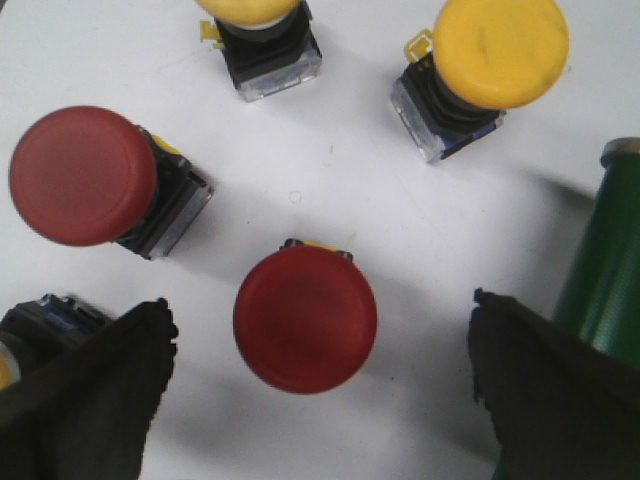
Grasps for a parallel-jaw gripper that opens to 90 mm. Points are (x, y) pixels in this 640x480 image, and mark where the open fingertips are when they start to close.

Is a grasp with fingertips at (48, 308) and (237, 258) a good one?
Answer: No

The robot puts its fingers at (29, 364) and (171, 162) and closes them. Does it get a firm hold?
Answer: No

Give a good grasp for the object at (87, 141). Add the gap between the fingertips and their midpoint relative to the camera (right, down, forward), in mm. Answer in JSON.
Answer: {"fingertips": [[82, 277], [159, 105]], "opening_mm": 61, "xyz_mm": [-65, -9, 161]}

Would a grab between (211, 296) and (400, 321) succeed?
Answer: Yes

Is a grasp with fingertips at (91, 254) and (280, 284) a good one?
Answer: No

